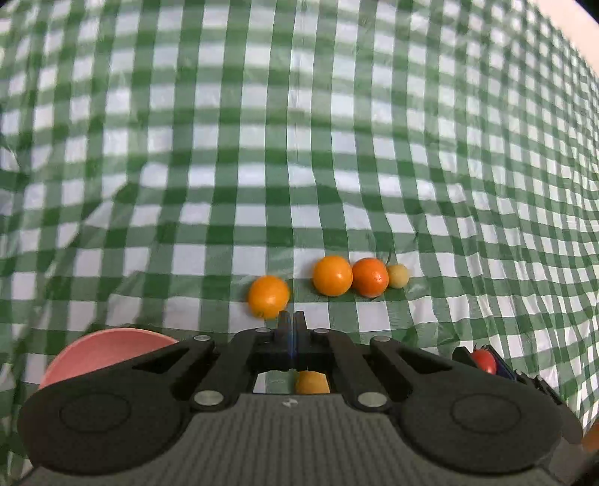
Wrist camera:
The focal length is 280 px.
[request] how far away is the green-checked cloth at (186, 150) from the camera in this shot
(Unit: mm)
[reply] 321 millimetres.
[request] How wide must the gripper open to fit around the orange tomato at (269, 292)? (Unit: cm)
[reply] 3.5 centimetres.
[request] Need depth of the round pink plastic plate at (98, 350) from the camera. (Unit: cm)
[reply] 18.1 centimetres.
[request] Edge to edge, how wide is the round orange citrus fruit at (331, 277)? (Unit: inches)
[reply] 1.5 inches.
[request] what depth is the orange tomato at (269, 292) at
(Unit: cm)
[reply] 23.7 centimetres.
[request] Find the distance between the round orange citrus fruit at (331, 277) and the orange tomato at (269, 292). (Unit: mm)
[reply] 58 millimetres.
